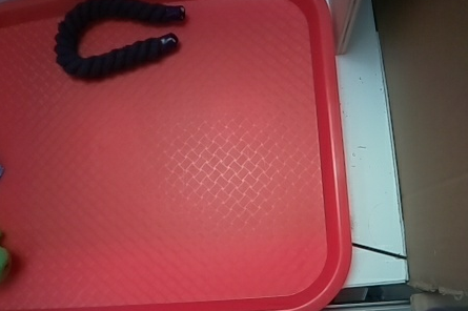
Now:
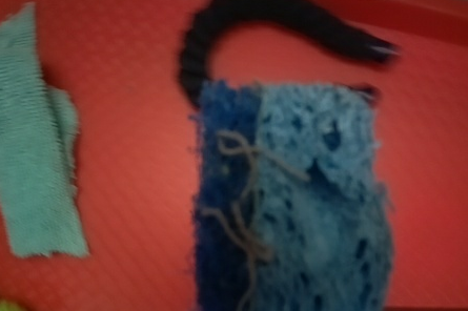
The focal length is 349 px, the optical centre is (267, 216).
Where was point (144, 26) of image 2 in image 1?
[36, 41]
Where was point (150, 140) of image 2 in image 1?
[47, 104]
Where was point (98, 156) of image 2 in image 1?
[17, 122]
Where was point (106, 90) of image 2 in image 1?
[18, 83]
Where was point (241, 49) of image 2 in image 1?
[93, 38]
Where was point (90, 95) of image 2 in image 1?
[10, 88]
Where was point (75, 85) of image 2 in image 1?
[0, 85]
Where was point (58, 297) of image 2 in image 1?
[3, 218]
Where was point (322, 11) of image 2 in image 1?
[134, 1]
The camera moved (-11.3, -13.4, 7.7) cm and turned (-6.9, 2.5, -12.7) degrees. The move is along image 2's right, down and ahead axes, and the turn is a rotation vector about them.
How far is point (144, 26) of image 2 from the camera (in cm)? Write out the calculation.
Match in image 1: (36, 41)
Lens distortion: too large to triangulate
Estimated depth ≈ 19.5 cm
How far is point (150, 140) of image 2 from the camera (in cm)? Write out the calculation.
Match in image 1: (47, 104)
Lens distortion: too large to triangulate
Estimated depth ≈ 19.8 cm
